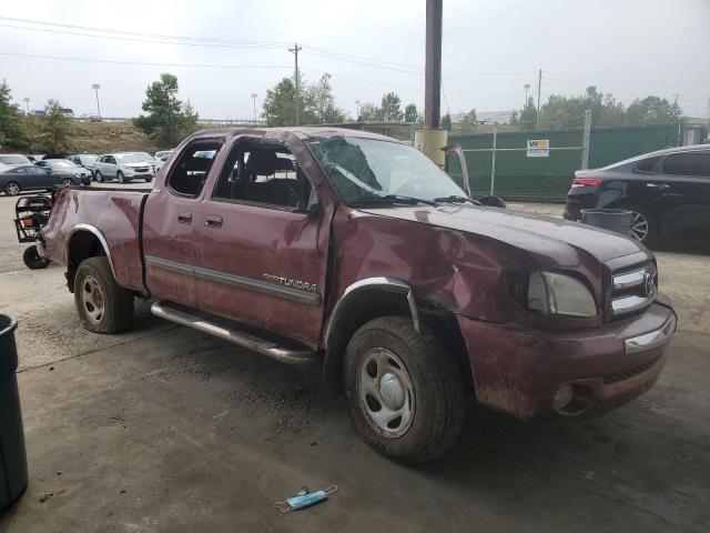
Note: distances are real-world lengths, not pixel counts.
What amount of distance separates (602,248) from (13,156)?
103 ft

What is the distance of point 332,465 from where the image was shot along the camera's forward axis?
10.0 feet

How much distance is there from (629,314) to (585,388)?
531 mm

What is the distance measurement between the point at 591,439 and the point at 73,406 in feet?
11.0

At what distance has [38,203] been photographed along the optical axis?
857 centimetres

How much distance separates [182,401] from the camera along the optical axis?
12.6 ft

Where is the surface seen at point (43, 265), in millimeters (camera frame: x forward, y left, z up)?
(8297, 4637, 8)

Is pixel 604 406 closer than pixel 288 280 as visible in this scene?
Yes

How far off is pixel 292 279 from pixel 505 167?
40.8 ft

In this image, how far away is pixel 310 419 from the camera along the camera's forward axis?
3.59m

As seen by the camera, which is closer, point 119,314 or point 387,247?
point 387,247

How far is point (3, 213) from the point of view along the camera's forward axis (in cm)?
1611

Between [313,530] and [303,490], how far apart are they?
0.31 meters

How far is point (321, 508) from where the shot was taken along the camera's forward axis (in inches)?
106

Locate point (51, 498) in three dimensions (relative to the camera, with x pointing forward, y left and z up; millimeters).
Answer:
(2754, 1501, -1144)

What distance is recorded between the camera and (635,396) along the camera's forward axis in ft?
9.11

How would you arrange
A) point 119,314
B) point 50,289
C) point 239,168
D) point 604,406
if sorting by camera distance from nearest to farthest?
1. point 604,406
2. point 239,168
3. point 119,314
4. point 50,289

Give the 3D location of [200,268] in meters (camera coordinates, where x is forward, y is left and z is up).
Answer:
(4.04, 1.12, -0.01)

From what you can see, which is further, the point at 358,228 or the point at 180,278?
the point at 180,278

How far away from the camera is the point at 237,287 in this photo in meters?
3.78

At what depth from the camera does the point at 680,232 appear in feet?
26.0

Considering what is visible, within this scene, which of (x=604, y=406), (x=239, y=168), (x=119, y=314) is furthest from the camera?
(x=119, y=314)

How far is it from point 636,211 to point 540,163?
6174mm
